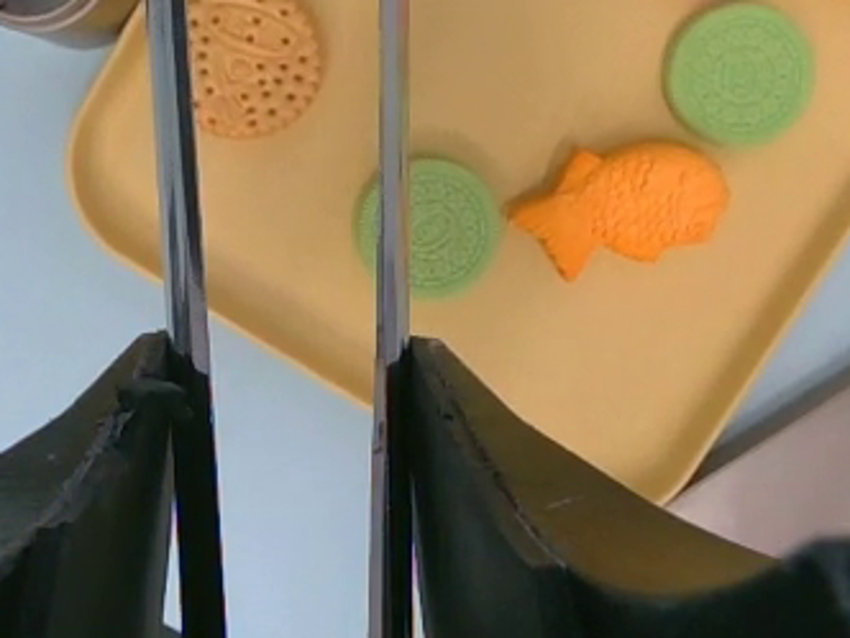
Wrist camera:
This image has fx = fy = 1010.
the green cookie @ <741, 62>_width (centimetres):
4.4
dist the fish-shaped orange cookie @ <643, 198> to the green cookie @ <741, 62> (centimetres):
5.2
